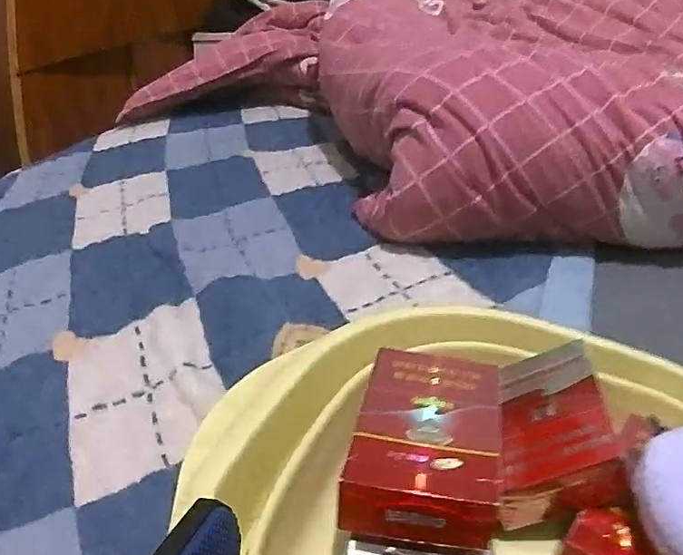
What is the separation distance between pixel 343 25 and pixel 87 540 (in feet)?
1.946

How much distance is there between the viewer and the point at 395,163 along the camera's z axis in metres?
0.419

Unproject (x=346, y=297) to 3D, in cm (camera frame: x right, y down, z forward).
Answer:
(0.3, 1.4, 38.5)

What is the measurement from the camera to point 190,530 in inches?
3.76

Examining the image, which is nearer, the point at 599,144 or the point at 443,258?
the point at 599,144

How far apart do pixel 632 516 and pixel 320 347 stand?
156 mm

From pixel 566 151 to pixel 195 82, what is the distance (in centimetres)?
53.5

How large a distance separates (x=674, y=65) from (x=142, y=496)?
0.559 meters

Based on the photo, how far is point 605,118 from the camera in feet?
1.255

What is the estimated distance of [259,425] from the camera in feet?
0.713

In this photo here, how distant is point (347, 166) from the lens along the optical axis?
1.964ft

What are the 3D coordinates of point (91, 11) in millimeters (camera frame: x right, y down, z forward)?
(-655, -663, 1194)

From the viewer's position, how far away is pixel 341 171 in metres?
0.581

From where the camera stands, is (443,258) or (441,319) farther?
(443,258)

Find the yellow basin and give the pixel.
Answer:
(244,448)

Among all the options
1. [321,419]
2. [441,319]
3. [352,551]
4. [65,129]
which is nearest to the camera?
[352,551]

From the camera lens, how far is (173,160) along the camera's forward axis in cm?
60.9

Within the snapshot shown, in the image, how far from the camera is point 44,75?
1.156 meters
